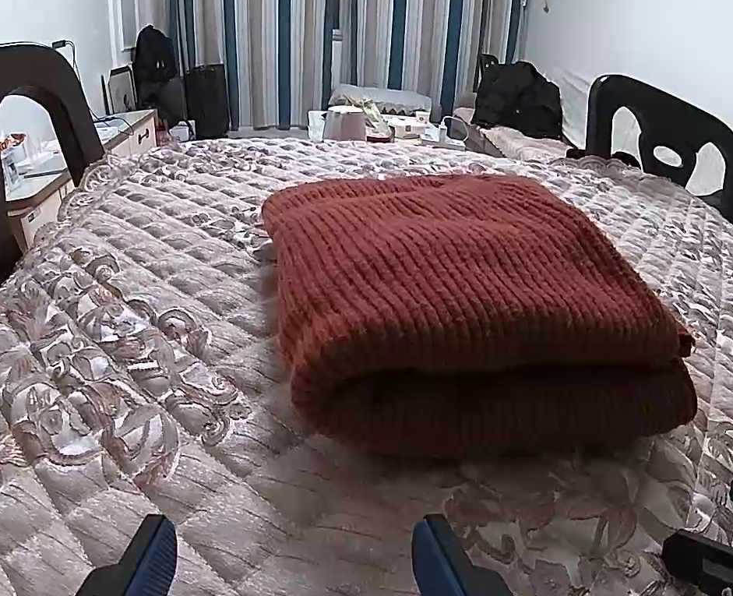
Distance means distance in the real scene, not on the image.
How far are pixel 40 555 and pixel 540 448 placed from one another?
0.19 metres

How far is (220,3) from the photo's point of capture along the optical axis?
11.128ft

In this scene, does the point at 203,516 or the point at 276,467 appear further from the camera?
the point at 276,467

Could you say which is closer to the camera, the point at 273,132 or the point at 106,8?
the point at 106,8

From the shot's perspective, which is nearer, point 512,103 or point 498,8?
point 512,103

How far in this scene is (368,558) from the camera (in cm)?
13.3

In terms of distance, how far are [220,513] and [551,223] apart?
174 millimetres

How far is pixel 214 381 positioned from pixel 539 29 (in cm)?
450.4

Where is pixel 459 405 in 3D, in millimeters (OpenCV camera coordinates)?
(31, 34, 153)

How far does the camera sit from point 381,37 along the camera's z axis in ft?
12.30

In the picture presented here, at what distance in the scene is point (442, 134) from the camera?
1.99 m

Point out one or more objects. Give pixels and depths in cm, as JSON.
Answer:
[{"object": "folded rust sweater", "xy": [463, 296], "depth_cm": 15.0}]

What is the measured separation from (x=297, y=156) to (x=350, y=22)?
12.641ft

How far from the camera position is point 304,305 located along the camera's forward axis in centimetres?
16.0

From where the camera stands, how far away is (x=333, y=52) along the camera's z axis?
3776 millimetres

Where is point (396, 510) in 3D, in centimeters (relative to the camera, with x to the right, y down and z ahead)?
(1.2, 7.1, 15.0)

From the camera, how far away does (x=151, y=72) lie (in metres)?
3.09

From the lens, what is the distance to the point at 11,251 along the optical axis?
0.32 m
